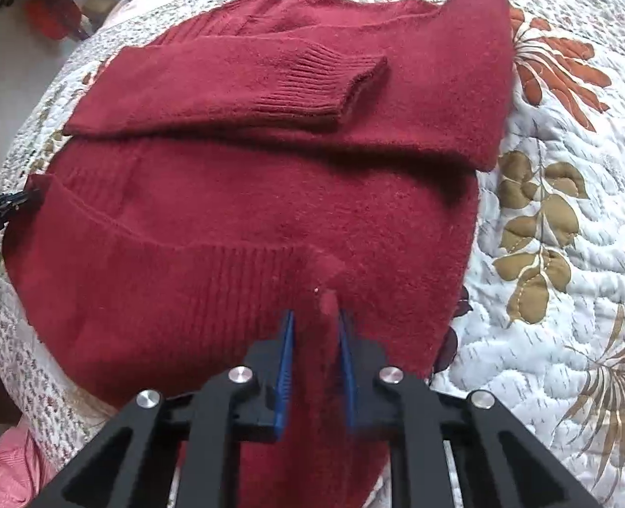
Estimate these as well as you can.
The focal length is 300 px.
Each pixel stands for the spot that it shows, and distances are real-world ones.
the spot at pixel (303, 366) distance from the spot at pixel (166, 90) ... 254 mm
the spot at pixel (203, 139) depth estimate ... 202 mm
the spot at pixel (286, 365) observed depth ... 86 mm
